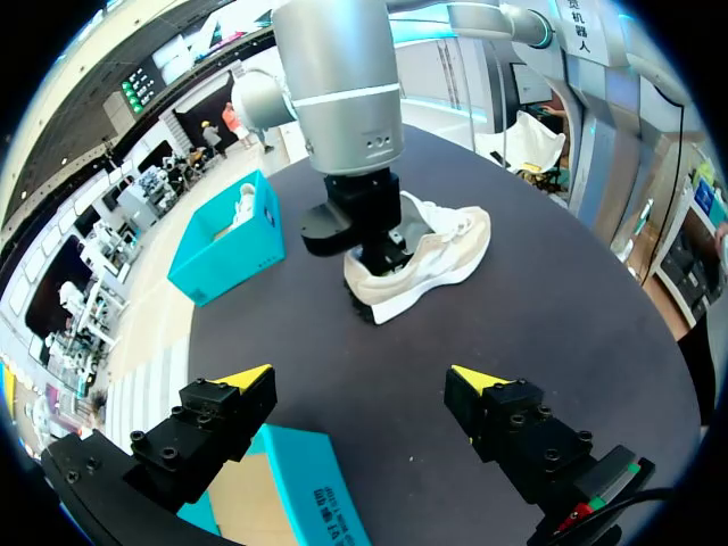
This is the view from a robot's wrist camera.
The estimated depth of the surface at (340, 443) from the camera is 282 millimeters.
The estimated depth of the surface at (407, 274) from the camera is 328 millimeters.
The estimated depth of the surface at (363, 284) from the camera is 333 millimeters.
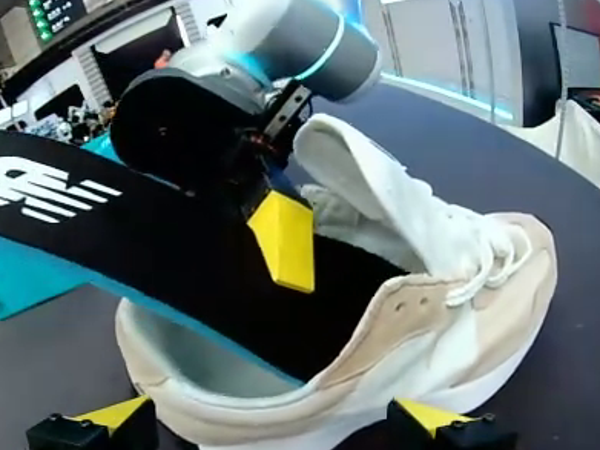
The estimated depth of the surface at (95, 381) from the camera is 228 millimeters.
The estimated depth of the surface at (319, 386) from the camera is 112 millimeters.
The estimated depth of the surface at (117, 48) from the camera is 5753 millimeters.
